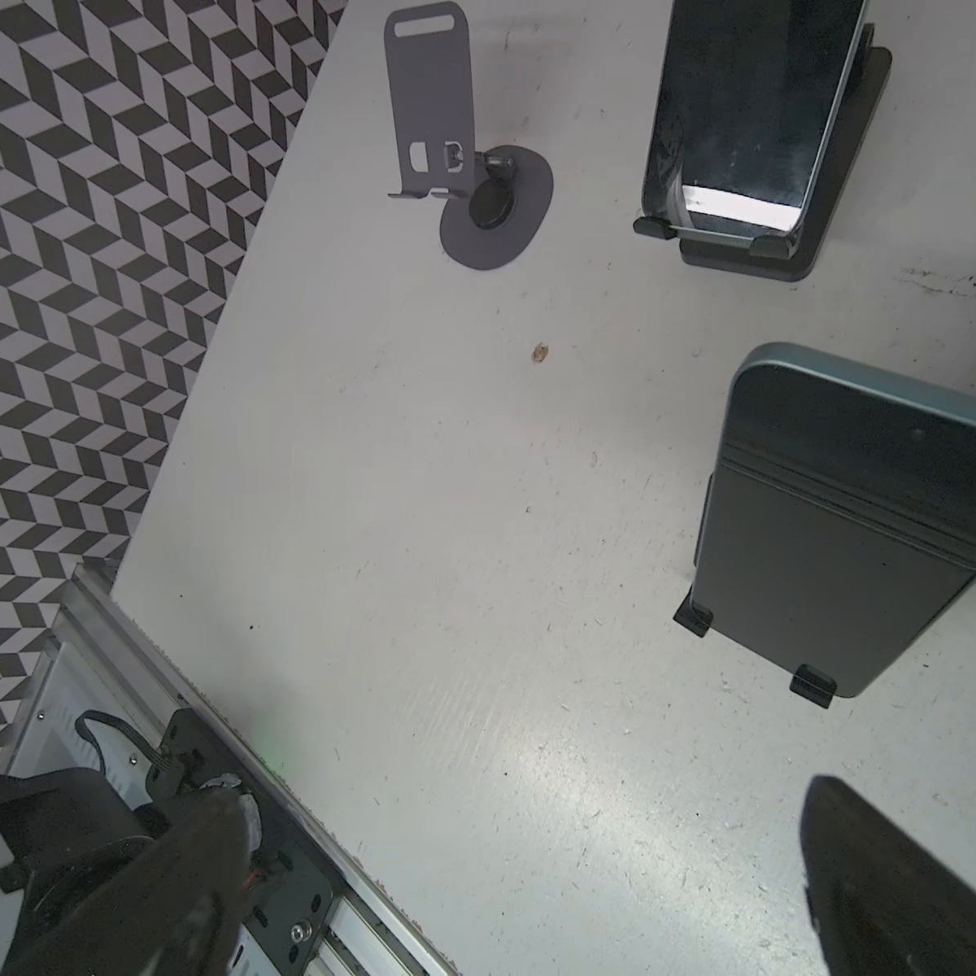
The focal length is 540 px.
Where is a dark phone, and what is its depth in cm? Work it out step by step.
Location: (760, 111)
Edges: (658, 102), (832, 132)
Span in the image = √((832 − 658)² + (132 − 102)²) = 177 px
Actual span ≈ 6.9 cm
Depth = focal length × actual span / span in the image = 540 × 6.9 / 177 = 21.1 cm
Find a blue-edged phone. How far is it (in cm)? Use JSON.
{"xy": [870, 523], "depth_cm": 15.0}
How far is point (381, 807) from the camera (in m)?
0.341
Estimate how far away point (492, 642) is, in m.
0.324
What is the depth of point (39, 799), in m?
0.278
